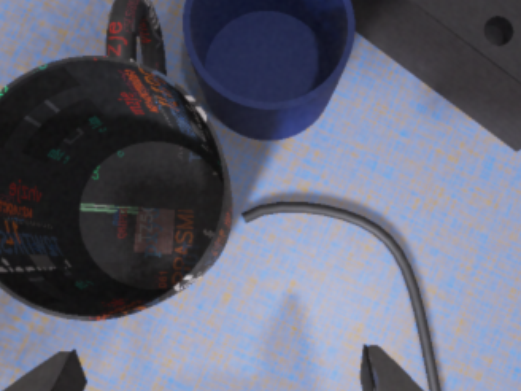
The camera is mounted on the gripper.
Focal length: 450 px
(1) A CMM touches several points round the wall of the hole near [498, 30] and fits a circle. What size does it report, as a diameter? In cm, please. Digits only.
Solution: 1.3
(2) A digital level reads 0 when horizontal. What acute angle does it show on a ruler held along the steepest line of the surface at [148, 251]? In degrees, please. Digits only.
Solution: 0
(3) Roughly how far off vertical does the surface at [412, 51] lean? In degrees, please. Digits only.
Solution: 0
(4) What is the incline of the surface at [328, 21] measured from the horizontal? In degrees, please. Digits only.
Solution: 89
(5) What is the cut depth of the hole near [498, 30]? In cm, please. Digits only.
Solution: 0.7
